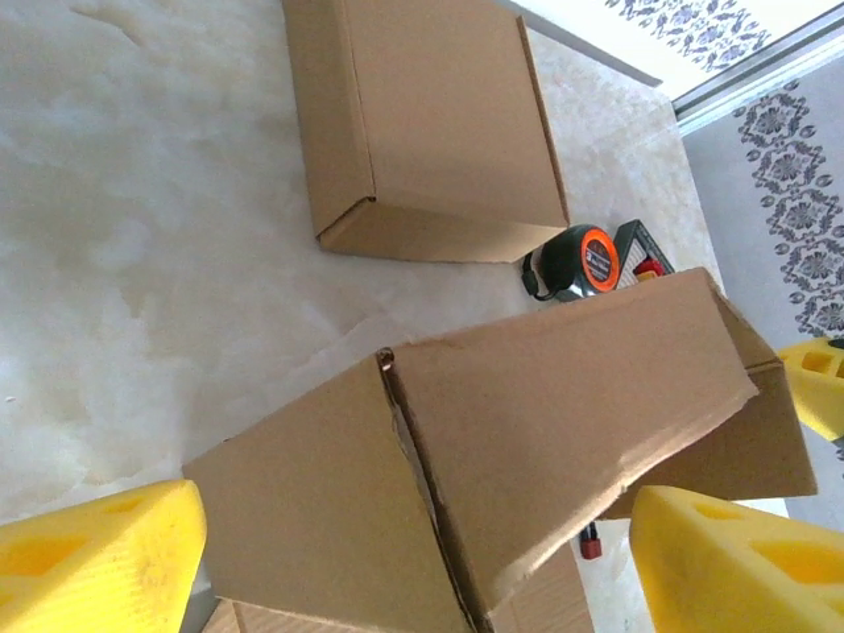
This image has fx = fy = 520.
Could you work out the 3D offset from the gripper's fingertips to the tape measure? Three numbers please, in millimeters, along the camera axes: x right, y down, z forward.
(109, -70, 251)

